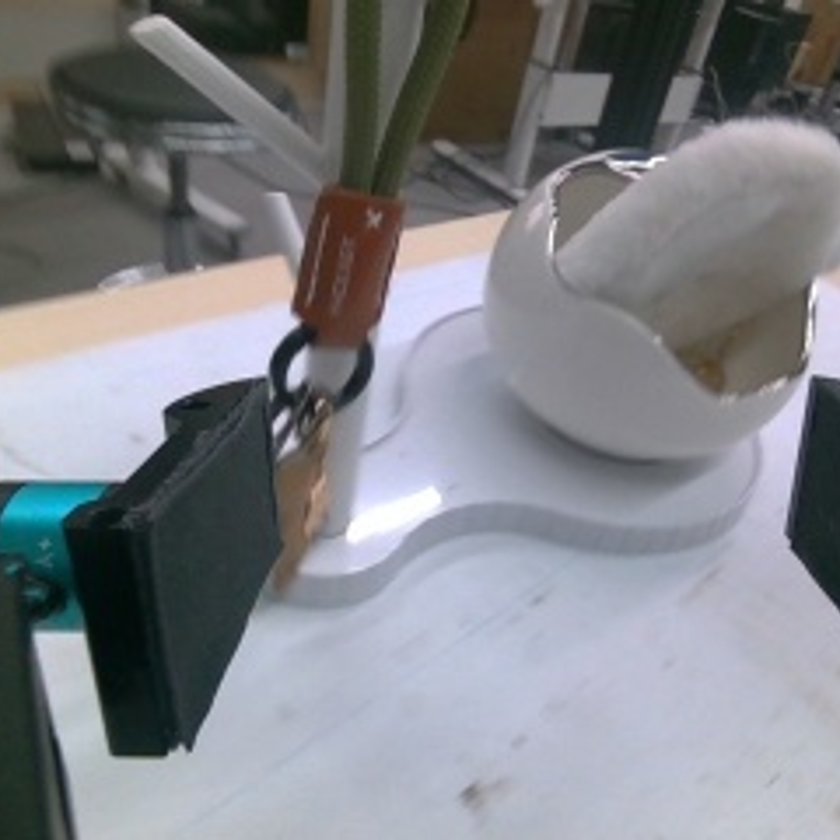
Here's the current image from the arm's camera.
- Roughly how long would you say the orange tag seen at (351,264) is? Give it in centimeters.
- 3.9cm
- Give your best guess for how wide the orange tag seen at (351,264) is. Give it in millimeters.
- 22mm
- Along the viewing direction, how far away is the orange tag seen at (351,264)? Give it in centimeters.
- 18.8cm
